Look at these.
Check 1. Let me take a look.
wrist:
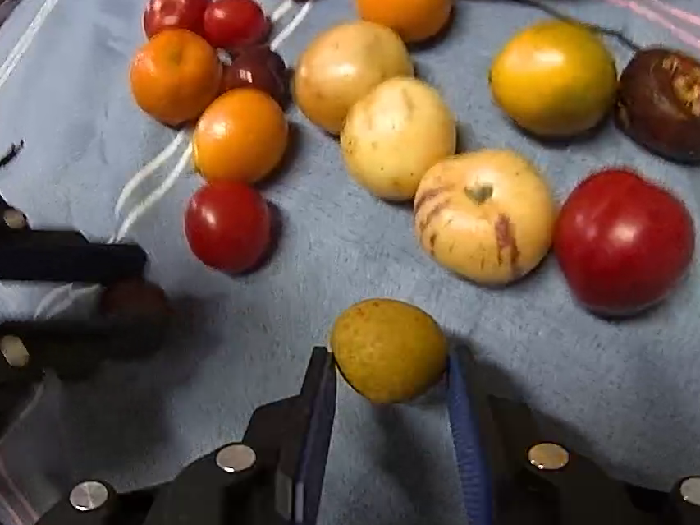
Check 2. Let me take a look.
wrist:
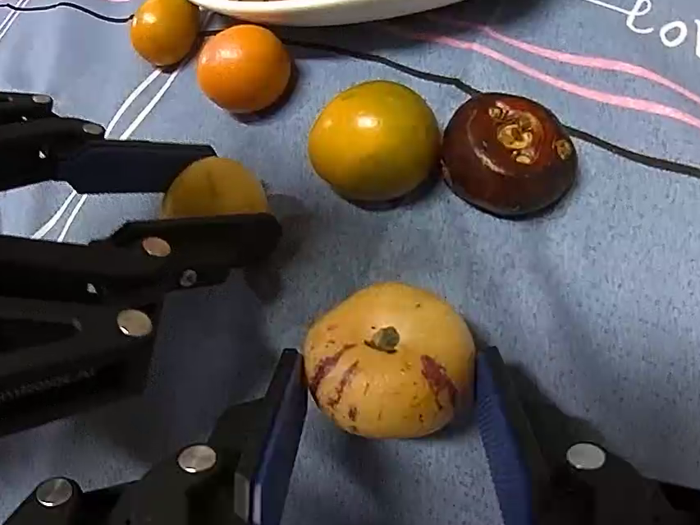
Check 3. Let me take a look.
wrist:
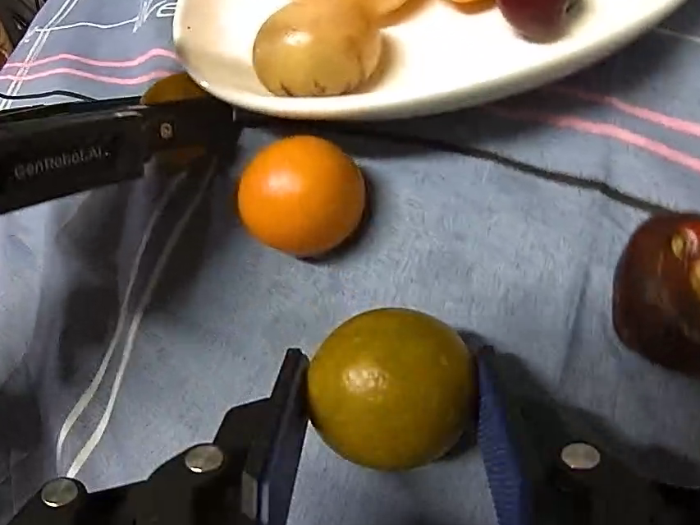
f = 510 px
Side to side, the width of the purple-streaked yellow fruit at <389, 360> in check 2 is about 0.040m.
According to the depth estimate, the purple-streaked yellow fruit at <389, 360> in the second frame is 0.108m from the camera.
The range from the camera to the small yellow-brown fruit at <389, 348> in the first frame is 0.113m.
